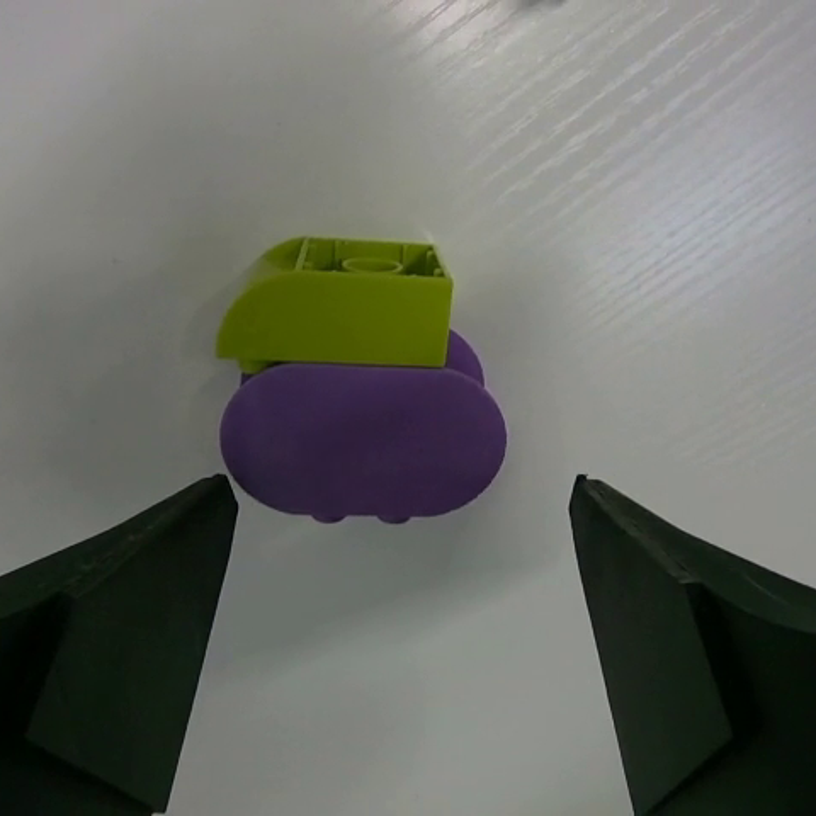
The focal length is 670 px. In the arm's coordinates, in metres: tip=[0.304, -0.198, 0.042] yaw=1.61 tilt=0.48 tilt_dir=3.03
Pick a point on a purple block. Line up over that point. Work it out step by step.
Purple block: at (366, 447)
Spot straight below the gripper: (398, 483)
Error right in the image ~ -0.007 m
Error up in the image ~ 0.009 m
Image right, in the arm's axes = (cos(yaw), sin(yaw)) = (cos(1.61), sin(1.61)) = (-0.039, 0.999)
Image up, in the arm's axes = (-sin(yaw), cos(yaw)) = (-0.999, -0.039)
Move = error right * image right + error up * image up = -0.007 * (-0.039, 0.999) + 0.009 * (-0.999, -0.039) = (-0.009, -0.007) m
Target = tip + move = (0.304, -0.198) + (-0.009, -0.007) = (0.295, -0.205) m
Distance to move = sqrt((-0.009)**2 + (-0.007)**2) = 0.011 m
Lined up before moving (within 0.02 m)? 0.011 < 0.02, so yes
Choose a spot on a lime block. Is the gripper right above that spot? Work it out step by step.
Lime block: at (340, 308)
Spot straight below the gripper: (398, 483)
Error right in the image ~ -0.010 m
Error up in the image ~ 0.041 m
Image right, in the arm's axes = (cos(yaw), sin(yaw)) = (cos(1.61), sin(1.61)) = (-0.039, 0.999)
Image up, in the arm's axes = (-sin(yaw), cos(yaw)) = (-0.999, -0.039)
Move = error right * image right + error up * image up = -0.010 * (-0.039, 0.999) + 0.041 * (-0.999, -0.039) = (-0.041, -0.012) m
Target = tip + move = (0.304, -0.198) + (-0.041, -0.012) = (0.263, -0.210) m
Distance to move = sqrt((-0.041)**2 + (-0.012)**2) = 0.043 m
Lined up (within 0.02 m)? 0.043 >= 0.02, so no
